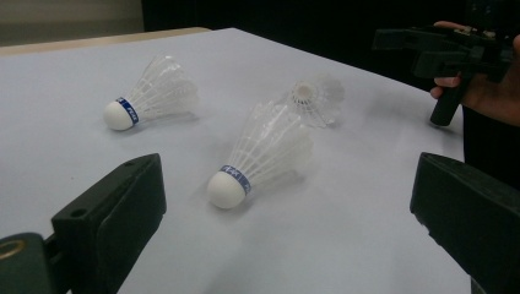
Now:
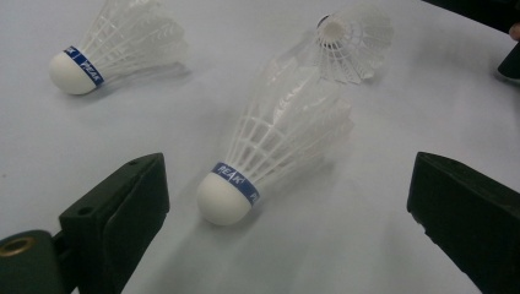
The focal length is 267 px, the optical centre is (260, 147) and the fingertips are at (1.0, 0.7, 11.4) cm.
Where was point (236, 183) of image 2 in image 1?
[236, 176]
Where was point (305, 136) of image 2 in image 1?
[281, 148]
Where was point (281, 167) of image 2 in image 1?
[265, 169]
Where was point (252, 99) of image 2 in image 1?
[245, 127]
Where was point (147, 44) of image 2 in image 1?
[172, 97]
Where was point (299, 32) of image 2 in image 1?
[280, 93]
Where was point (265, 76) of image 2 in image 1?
[253, 113]
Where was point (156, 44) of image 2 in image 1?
[177, 97]
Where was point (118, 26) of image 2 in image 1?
[154, 84]
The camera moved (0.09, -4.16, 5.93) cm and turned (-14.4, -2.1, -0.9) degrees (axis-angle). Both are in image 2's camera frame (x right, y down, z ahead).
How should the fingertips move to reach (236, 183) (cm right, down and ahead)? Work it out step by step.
In image 1: (236, 176)
Lens distortion: small
Corrected for the turn = (236, 176) rotated by (14.4, 2.1, 0.9) degrees = (246, 108)
Disparity in y = 108 - 183 = -75 px
Pixels from centre = 108 - 147 = -39 px
Depth = (focal length × move down - pixels from centre × move ahead) / disparity = (267 × (-4.16) - (-39) × 5.93) / (-75) = (-1110.72 - (-231.27)) / (-75) = -879.45 / (-75) = 11.7 cm
Right of the camera = (x - centre x) × depth / focal length = (236 - 260) × 11.7 / 267 = -1.1 cm
Down from the camera = (y - centre y) × depth / focal length = (183 - 147) × 11.7 / 267 = 1.6 cm
From the fingertips = (right, down, depth) - fingertips = (-1.1, 1.6, 11.7) - (1.0, 0.7, 11.4) = (-2.1, 0.9, 0.3) cm
Between the fingers? yes
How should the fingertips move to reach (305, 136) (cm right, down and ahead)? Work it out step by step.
In image 1: (281, 148)
Lens distortion: small
Corrected for the turn = (281, 148) rotated by (14.4, 2.1, 0.9) degrees = (292, 80)
Disparity in y = 80 - 136 = -56 px
Pixels from centre = 80 - 147 = -67 px
Depth = (focal length × move down - pixels from centre × move ahead) / disparity = (267 × (-4.16) - (-67) × 5.93) / (-56) = (-1110.72 - (-397.31)) / (-56) = -713.41 / (-56) = 12.7 cm
Right of the camera = (x - centre x) × depth / focal length = (305 - 260) × 12.7 / 267 = 2.1 cm
Down from the camera = (y - centre y) × depth / focal length = (136 - 147) × 12.7 / 267 = -0.5 cm
From the fingertips = (right, down, depth) - fingertips = (2.1, -0.5, 12.7) - (1.0, 0.7, 11.4) = (1.1, -1.2, 1.3) cm
Between the fingers? no
